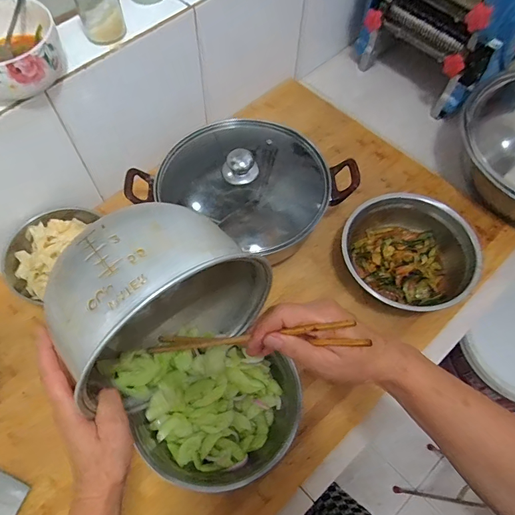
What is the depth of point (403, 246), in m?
0.571
